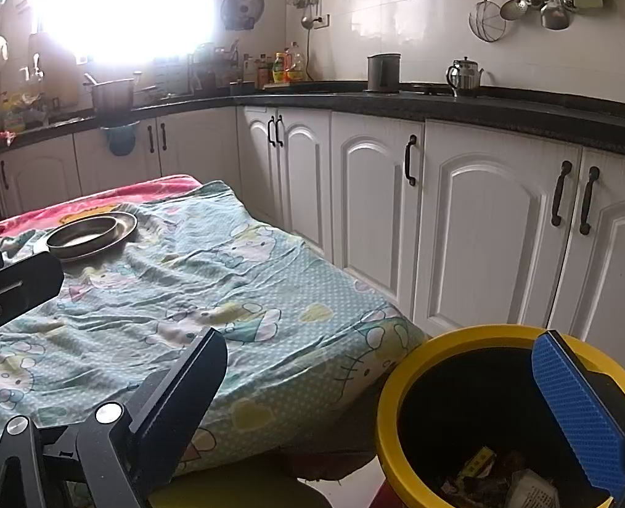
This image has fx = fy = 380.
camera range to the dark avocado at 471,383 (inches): not in the image
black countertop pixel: 568,115
